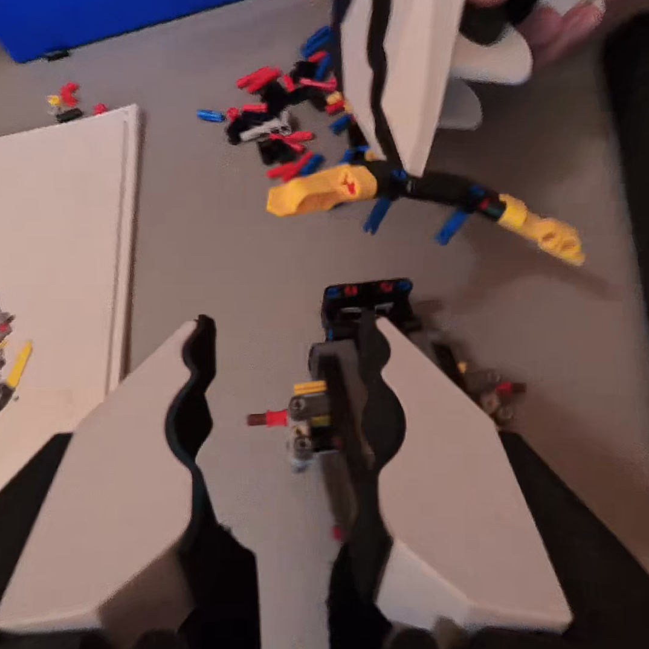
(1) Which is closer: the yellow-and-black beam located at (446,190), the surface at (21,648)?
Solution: the surface at (21,648)
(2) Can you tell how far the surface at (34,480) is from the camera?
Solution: 7.7 centimeters
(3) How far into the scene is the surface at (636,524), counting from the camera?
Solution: 19.1 centimeters
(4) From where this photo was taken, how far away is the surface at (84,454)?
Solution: 8.3 centimeters
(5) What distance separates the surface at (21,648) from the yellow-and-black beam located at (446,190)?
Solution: 16.6 centimeters
